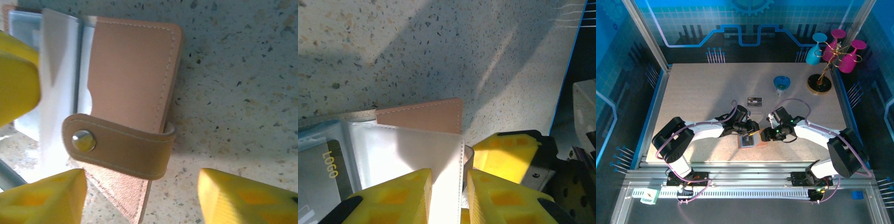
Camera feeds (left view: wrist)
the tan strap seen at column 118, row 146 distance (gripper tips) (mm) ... 26
